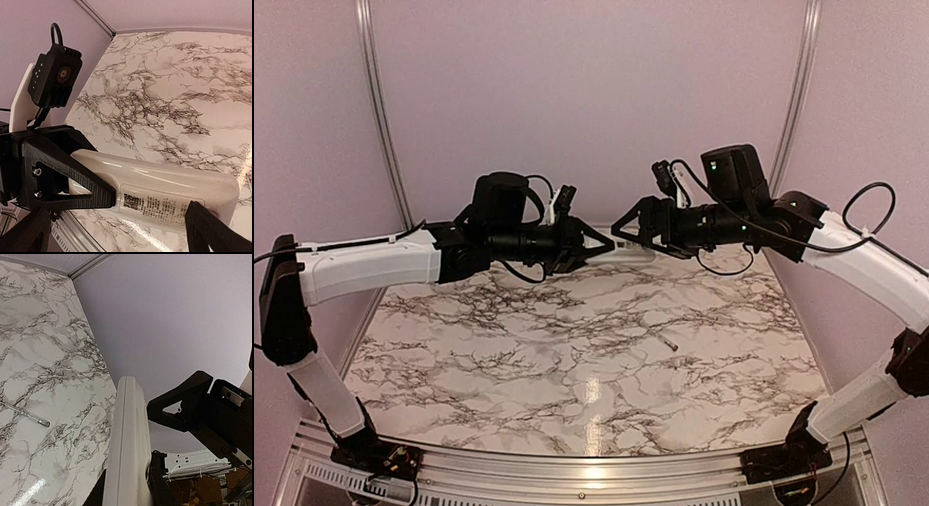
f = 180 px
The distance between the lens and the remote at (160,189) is 10.7cm.
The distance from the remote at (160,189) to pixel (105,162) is 4.5cm.
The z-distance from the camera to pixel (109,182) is 12.2cm.
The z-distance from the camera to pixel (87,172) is 12.4cm.
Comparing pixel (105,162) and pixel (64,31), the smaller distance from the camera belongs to pixel (105,162).
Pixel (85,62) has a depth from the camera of 77.8cm.
